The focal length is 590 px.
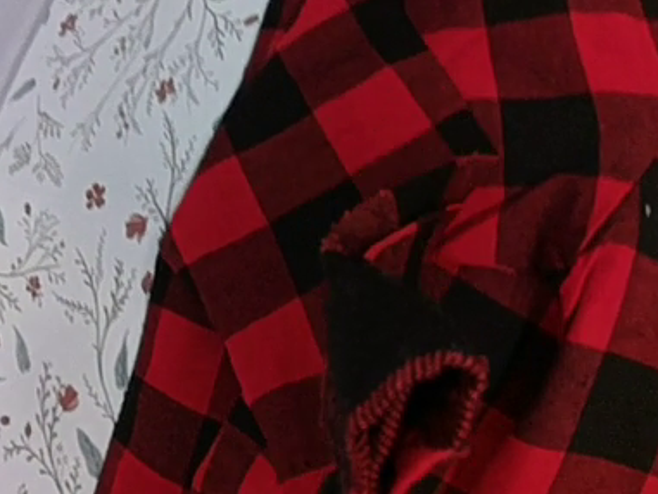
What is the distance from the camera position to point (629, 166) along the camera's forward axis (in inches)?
7.82

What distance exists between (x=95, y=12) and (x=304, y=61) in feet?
0.663

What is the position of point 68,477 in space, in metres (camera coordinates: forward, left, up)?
(0.297, 0.148, -0.133)

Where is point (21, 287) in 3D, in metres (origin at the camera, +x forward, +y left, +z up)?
(0.336, 0.193, -0.028)

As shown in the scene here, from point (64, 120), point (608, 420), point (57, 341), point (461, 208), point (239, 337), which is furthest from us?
point (64, 120)

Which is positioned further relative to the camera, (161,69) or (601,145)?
(161,69)

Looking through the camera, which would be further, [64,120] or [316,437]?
[64,120]

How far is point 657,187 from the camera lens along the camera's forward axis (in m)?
0.198

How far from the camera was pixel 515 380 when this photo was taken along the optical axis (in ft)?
0.714

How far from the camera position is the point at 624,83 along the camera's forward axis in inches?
8.16

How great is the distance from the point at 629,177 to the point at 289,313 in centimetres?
14.3

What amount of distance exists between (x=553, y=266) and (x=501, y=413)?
0.062 m

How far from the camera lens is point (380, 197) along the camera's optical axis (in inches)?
8.90

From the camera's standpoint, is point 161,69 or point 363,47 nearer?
point 363,47

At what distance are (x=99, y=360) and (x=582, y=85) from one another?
27.4 centimetres

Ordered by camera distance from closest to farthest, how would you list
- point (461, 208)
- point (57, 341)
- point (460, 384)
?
point (460, 384) → point (461, 208) → point (57, 341)

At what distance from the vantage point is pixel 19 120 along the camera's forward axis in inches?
14.62

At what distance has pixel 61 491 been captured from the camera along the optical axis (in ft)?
0.975

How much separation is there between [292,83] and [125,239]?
0.427 feet

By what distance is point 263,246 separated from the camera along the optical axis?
24.6 cm

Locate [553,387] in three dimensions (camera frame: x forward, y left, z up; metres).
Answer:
(0.188, -0.076, -0.049)

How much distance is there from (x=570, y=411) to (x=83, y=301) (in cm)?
25.7

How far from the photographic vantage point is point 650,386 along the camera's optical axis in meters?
0.191
